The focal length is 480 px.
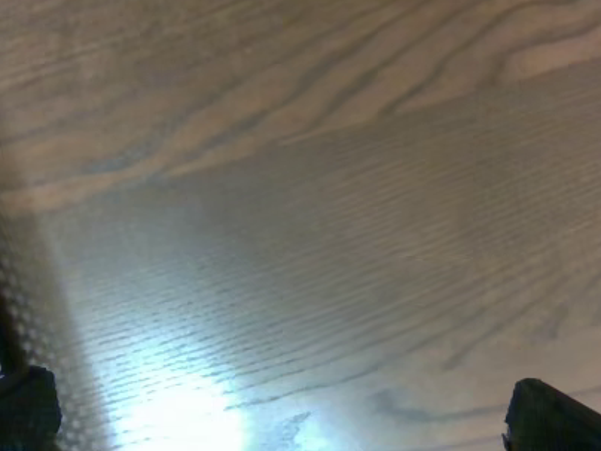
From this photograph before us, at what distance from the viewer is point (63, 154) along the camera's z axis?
0.959 ft

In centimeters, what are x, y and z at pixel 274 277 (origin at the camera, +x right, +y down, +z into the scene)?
(-1.8, 3.4, 31.7)

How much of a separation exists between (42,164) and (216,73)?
0.122 meters

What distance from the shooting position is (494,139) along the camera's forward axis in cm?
31.9

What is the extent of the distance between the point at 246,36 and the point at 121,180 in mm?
118

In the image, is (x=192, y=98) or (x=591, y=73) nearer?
(x=192, y=98)

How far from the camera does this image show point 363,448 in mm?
342

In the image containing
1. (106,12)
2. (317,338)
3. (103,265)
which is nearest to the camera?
(106,12)

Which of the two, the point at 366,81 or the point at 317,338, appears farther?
the point at 317,338

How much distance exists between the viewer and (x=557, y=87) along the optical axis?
0.318 m

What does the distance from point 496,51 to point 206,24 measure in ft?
0.596

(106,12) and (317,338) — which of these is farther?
(317,338)

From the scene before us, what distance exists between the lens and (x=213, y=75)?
29.5cm

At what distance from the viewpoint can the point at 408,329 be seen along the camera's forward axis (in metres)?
0.333

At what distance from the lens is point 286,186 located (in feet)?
1.016

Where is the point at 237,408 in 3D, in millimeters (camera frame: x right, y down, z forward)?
(-44, 126, 328)

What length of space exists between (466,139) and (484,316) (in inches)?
4.78

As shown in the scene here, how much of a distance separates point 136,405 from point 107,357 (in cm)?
3.9

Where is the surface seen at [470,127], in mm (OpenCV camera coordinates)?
(109, -63, 316)

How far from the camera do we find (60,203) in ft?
0.972

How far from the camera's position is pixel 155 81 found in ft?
0.958

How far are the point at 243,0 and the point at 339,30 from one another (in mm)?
61

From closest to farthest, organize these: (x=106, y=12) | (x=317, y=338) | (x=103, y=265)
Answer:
(x=106, y=12) < (x=103, y=265) < (x=317, y=338)
